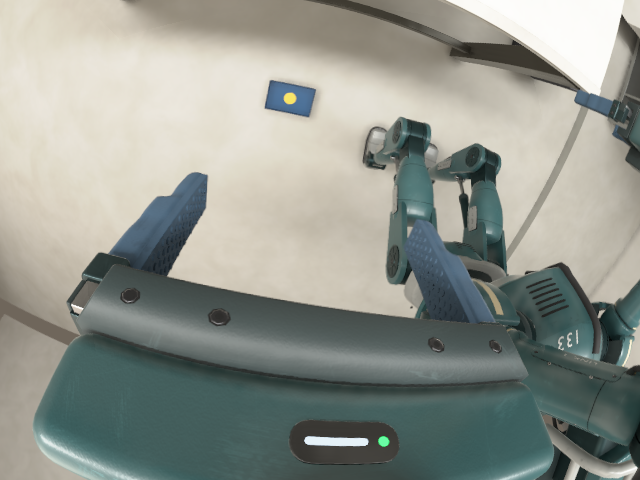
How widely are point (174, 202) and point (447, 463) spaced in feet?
0.40

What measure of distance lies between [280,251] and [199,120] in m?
0.83

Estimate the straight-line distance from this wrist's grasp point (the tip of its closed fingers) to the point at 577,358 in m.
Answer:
0.28

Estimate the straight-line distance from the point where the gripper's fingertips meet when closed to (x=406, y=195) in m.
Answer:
0.65

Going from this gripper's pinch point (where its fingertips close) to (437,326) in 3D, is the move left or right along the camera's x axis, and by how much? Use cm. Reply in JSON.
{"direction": "right", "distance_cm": 3.4}

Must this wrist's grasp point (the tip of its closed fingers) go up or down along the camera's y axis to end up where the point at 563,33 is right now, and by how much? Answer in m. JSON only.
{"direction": "up", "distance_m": 0.408}

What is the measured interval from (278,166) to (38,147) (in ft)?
5.21

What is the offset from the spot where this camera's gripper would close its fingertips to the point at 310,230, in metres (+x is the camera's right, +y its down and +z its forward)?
(-0.047, -0.036, 1.436)

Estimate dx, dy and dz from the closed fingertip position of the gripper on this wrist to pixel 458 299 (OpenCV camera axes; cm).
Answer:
(5.7, 3.7, -4.7)

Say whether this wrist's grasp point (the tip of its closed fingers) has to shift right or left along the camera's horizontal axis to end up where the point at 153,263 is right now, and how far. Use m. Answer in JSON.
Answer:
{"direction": "left", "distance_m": 0.051}

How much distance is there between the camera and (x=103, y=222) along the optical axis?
1542 mm

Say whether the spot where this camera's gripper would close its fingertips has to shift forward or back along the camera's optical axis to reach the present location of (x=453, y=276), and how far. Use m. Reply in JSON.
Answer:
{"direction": "back", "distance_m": 0.035}

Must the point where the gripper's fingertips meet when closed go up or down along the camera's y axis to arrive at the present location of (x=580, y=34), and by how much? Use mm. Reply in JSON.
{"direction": "up", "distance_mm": 422}

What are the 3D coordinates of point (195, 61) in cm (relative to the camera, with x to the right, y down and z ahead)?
(-54.3, -77.9, 106.0)

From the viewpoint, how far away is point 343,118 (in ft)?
4.06

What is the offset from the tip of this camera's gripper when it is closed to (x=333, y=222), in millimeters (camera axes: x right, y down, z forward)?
(75, -77, 1406)

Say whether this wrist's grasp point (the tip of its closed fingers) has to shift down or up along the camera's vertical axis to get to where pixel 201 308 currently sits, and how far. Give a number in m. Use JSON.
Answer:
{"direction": "down", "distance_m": 0.029}

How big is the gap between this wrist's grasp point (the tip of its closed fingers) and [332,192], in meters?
1.32

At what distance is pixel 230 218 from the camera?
154.1 centimetres

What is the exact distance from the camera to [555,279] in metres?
0.38
